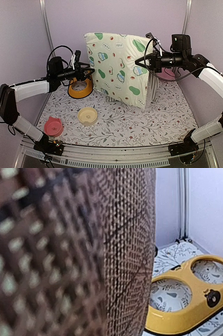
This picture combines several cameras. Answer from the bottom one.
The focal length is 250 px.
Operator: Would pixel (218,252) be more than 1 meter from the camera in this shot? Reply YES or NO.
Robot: NO
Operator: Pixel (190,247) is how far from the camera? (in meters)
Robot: That's 0.897 meters.
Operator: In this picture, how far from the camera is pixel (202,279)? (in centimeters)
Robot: I'd say 72.9 centimeters.
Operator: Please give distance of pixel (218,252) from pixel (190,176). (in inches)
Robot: Just about 10.7 inches.
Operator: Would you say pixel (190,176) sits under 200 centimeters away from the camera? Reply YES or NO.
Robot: YES
